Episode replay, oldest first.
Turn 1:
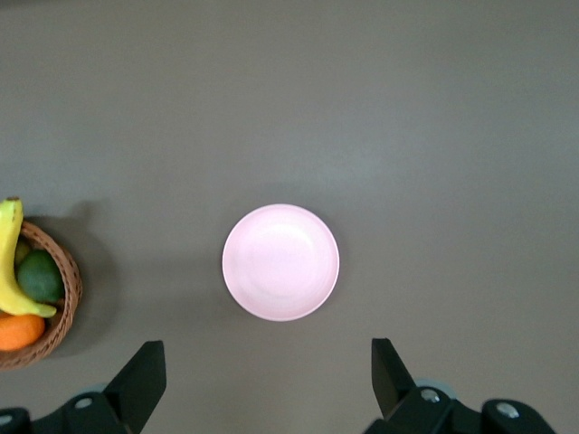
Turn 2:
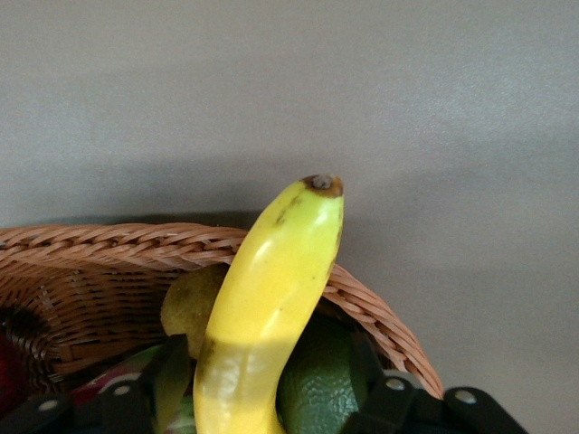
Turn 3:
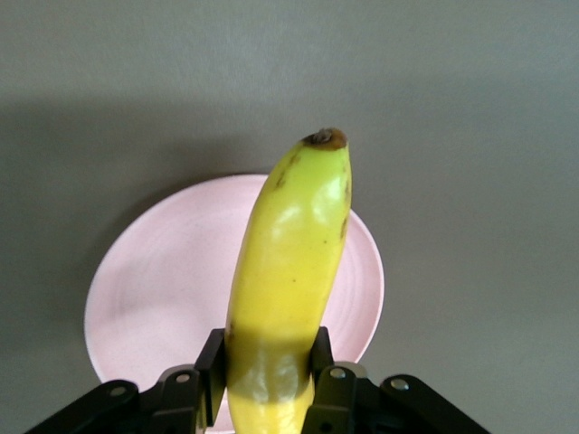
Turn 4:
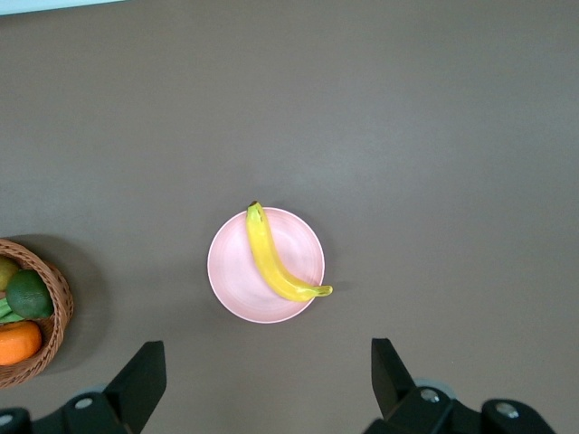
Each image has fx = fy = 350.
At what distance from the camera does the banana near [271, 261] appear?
about 570 mm
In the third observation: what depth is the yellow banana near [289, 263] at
about 119 mm
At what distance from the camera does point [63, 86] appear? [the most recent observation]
about 600 mm
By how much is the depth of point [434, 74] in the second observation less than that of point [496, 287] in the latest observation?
412 mm
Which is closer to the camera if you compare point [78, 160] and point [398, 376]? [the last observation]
point [398, 376]
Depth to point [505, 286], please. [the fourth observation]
about 614 mm
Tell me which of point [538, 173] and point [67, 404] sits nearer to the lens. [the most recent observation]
point [67, 404]
